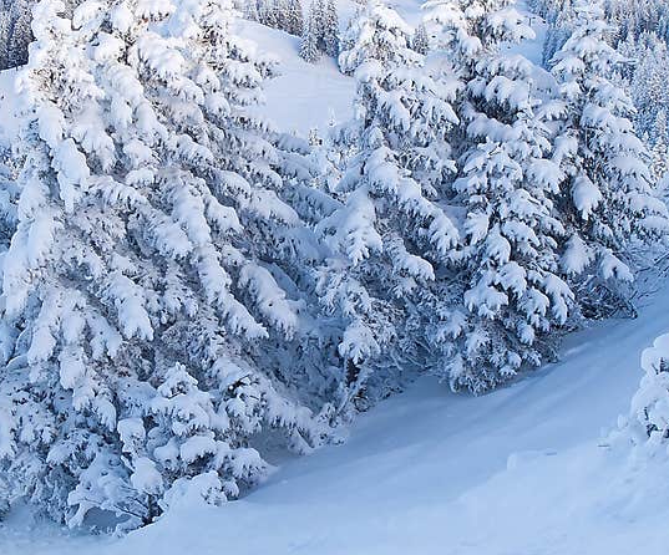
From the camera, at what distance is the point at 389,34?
61.7 ft

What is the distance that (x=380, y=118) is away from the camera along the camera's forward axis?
19.2 meters

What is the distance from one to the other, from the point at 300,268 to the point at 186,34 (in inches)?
240

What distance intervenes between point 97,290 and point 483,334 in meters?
8.83

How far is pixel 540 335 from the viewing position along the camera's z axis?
2039 centimetres

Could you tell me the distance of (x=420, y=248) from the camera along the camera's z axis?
2009 centimetres

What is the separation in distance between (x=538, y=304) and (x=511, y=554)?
952cm

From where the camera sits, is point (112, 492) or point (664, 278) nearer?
point (112, 492)

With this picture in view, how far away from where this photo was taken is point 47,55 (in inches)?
607

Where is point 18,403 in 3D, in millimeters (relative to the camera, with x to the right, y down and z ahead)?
(-6458, 2589, 15913)

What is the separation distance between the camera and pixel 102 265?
51.9 feet

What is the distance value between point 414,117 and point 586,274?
629cm

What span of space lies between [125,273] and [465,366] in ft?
27.6

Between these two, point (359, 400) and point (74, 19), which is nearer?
point (74, 19)

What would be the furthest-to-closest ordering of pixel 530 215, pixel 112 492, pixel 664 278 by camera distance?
pixel 664 278 > pixel 530 215 > pixel 112 492

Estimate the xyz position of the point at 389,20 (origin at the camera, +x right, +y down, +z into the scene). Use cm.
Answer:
(126, -598, 1863)

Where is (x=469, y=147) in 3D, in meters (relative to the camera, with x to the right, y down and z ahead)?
(3.41, -3.34, 20.80)

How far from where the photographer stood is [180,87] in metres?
16.1

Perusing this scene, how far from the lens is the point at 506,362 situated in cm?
1950

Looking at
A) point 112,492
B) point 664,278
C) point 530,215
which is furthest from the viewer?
point 664,278

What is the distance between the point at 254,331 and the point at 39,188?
5.16m

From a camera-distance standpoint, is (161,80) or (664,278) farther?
(664,278)

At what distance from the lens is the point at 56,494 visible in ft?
53.3
